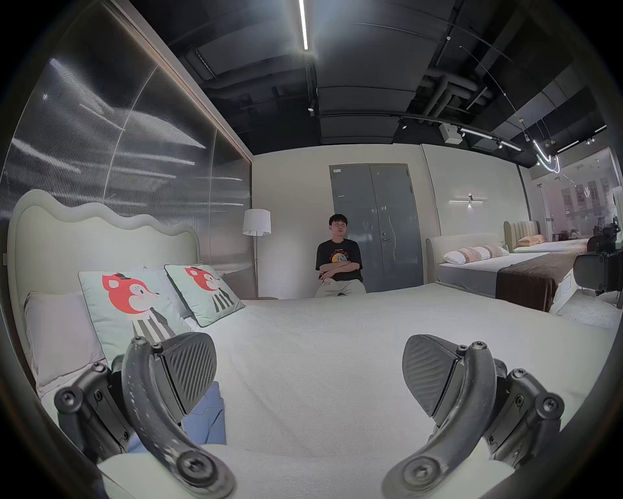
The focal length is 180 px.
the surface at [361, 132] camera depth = 2.62 m.
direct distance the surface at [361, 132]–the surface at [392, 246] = 1.98 m.
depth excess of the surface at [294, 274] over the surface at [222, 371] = 2.46 m.
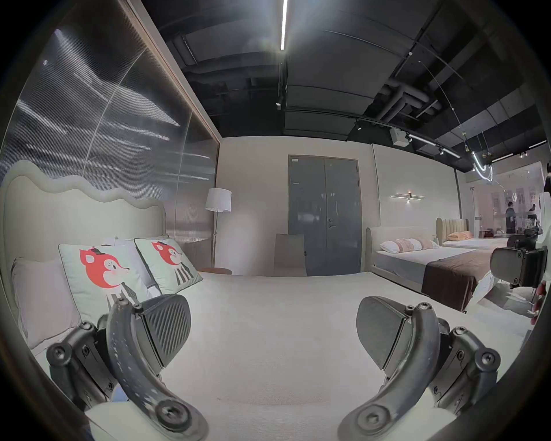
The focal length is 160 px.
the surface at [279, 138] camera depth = 3.01 m.
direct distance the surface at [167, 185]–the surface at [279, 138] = 2.33 m.
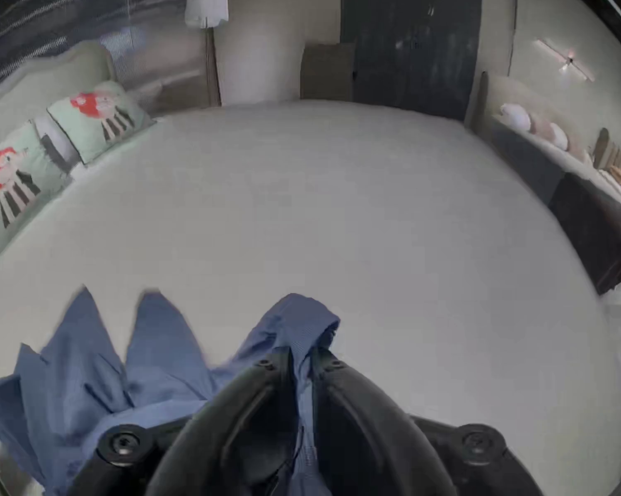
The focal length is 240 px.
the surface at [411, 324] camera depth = 0.21 m.
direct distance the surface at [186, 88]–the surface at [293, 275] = 2.42 m.
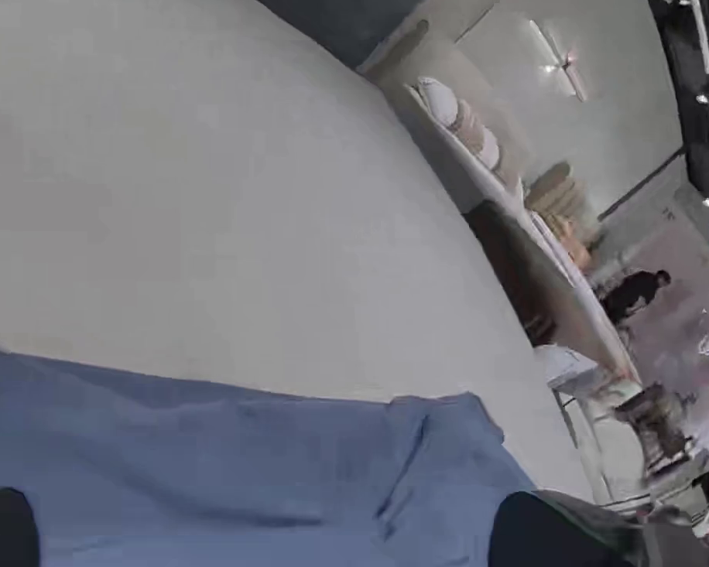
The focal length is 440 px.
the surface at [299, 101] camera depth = 0.67 m.
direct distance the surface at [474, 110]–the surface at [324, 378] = 3.37 m.
